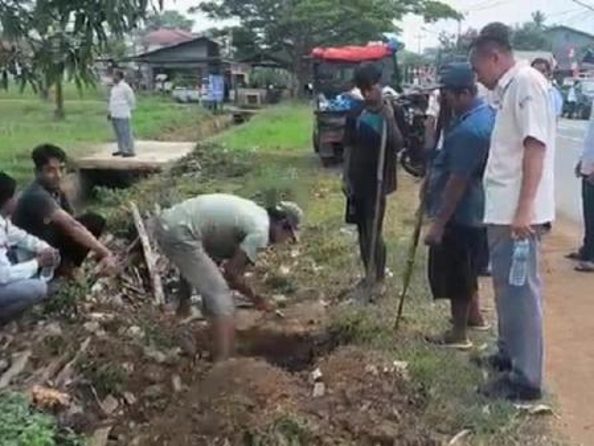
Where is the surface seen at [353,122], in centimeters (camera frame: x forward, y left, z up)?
(660, -40, 70)

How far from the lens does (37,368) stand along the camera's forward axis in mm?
5478

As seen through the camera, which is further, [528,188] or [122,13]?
[122,13]

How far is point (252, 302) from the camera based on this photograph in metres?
6.33

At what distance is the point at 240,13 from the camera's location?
150 feet

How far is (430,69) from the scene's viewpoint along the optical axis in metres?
31.5

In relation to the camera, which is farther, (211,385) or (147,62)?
(147,62)

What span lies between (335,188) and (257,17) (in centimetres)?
3366

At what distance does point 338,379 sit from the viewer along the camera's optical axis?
15.9 feet

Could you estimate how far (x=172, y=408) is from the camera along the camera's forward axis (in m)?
4.85

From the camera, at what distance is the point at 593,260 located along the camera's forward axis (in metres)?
7.50

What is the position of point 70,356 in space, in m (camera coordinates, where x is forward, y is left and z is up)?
(5.59, 1.32, -0.78)

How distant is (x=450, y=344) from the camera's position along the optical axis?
539 cm

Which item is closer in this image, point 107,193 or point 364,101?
point 364,101

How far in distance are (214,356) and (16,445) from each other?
186cm

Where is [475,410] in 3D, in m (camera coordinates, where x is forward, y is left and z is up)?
(4.39, -0.83, -0.88)

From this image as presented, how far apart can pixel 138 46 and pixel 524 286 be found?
54116 millimetres

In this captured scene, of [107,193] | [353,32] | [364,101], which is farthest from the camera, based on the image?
[353,32]

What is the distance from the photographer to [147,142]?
848 inches

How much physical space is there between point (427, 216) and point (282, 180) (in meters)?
6.04

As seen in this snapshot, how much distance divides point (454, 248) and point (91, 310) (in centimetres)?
271

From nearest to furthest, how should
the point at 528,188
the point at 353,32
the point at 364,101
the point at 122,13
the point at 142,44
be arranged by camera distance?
the point at 528,188, the point at 122,13, the point at 364,101, the point at 353,32, the point at 142,44

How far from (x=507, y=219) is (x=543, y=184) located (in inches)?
8.8
